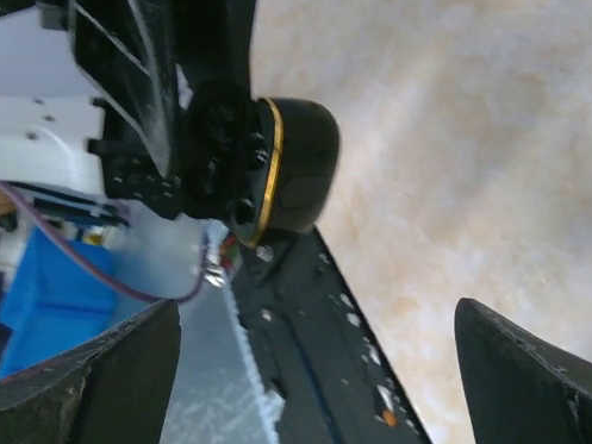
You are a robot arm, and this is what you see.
What's the range from the camera to pixel (x=107, y=327)? about 77.5cm
What's the range from the camera to pixel (x=538, y=87)? about 28.0cm
What's the range from the camera to pixel (x=296, y=331)? about 40.5cm
What's the range from the camera to pixel (x=41, y=323)? about 72.2cm
What's the range from the camera to pixel (x=407, y=271)? about 32.8cm
What's the range from the camera to pixel (x=497, y=89)? about 30.3cm
What's the spatial distance between pixel (x=296, y=331) and pixel (x=107, y=327)? about 46.8cm
